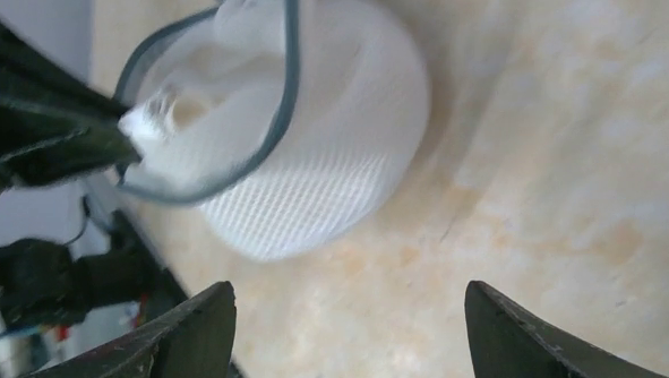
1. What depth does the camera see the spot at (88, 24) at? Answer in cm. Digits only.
71.5
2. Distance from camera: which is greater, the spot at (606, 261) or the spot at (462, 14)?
spot at (462, 14)
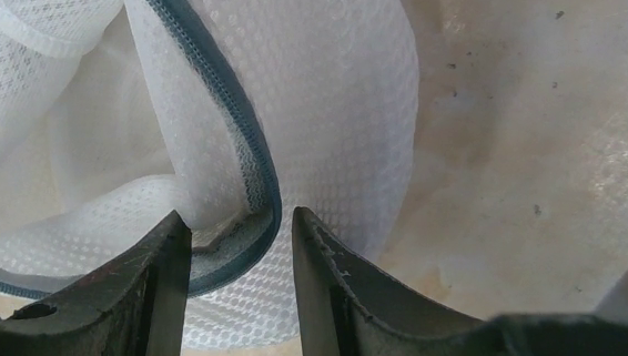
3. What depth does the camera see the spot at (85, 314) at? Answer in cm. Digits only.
6.7
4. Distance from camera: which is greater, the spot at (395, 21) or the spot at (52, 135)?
spot at (52, 135)
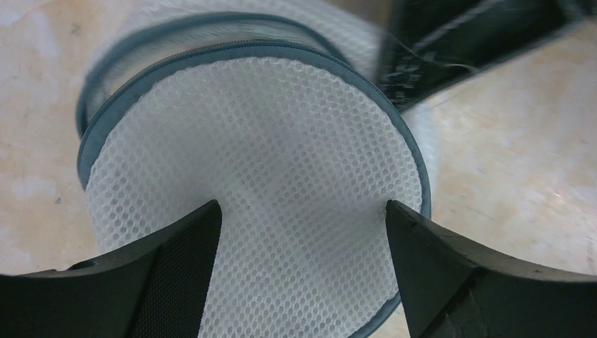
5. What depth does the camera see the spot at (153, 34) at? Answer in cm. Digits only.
16.9
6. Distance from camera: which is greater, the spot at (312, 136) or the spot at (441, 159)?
spot at (441, 159)
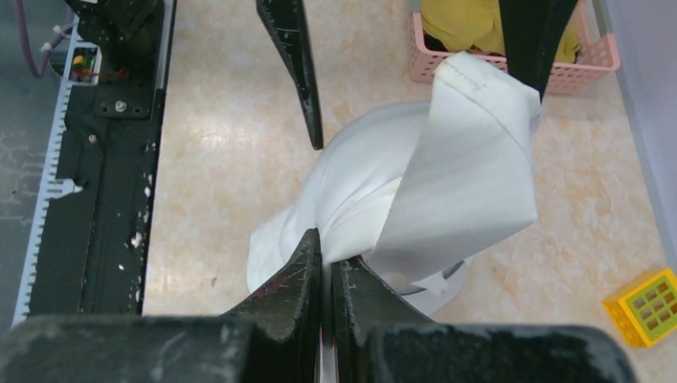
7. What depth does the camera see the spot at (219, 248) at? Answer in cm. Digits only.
51.2
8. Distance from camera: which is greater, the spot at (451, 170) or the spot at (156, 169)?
spot at (156, 169)
